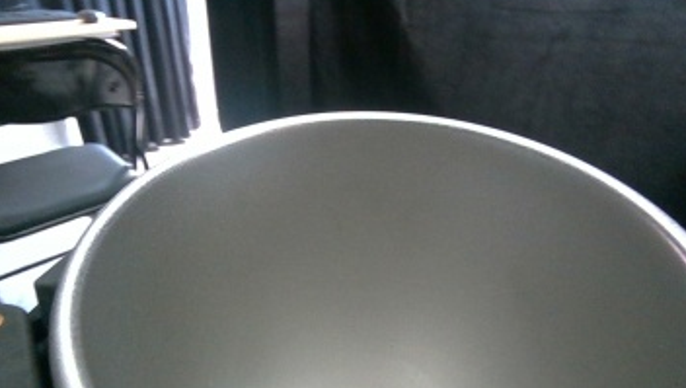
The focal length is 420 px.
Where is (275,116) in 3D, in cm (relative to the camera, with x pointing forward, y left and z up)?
(143.4, 23.0, 26.5)

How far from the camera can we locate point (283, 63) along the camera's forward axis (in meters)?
1.37

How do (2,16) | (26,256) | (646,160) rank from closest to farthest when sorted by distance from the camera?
(646,160) < (2,16) < (26,256)

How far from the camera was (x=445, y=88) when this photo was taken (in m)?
1.20

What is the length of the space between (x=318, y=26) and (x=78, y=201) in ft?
2.89

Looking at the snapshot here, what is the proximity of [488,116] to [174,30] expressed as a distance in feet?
5.26

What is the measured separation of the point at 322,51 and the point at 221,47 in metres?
0.32

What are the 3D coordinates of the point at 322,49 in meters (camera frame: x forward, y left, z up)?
(1.392, 0.069, 0.471)

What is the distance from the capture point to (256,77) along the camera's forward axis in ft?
4.46

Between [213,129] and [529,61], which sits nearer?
[529,61]

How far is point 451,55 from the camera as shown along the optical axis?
3.781ft

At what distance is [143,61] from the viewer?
6.531 ft

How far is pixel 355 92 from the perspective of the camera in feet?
4.54

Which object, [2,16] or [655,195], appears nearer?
[655,195]

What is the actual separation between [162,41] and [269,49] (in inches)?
38.52

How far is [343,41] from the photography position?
1.33m

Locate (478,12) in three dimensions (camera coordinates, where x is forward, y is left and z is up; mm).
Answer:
(1072, -331, 446)

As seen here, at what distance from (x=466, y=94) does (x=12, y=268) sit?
156.2cm

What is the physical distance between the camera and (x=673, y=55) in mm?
896

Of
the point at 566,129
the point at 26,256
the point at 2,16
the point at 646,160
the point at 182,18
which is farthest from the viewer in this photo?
the point at 182,18

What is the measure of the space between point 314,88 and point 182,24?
1.01 meters

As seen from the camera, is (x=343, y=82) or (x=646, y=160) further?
(x=343, y=82)

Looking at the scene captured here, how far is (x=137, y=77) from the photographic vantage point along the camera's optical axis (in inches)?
34.77
